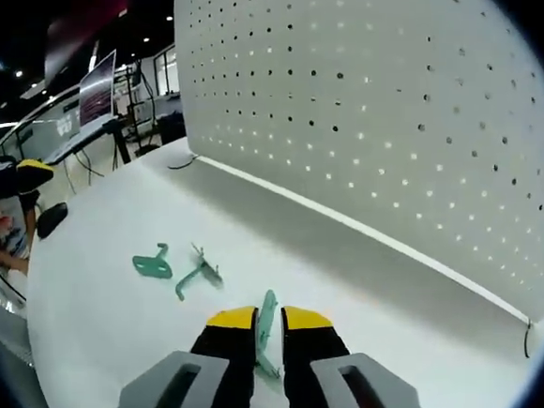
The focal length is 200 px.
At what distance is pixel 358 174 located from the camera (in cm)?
17.7

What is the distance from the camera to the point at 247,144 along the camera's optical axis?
0.847 feet

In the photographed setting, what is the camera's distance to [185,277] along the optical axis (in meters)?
0.155

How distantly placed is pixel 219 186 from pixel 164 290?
6.70 inches

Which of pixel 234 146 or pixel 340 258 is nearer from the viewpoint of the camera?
pixel 340 258

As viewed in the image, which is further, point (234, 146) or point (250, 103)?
point (234, 146)

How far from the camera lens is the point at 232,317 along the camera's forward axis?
0.082 metres

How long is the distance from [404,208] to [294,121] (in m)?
0.141

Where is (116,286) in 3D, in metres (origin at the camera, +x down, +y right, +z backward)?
(0.081, -0.158, -0.142)

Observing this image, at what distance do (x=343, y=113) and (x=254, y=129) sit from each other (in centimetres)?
11.7

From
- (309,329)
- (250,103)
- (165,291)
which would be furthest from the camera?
(250,103)

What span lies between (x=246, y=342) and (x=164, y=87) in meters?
5.977

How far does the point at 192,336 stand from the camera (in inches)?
4.59

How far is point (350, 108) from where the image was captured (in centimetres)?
15.0

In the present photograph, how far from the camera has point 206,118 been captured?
0.286 meters

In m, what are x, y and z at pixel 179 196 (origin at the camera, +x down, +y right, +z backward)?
(-0.012, -0.133, -0.265)

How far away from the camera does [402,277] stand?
152 millimetres
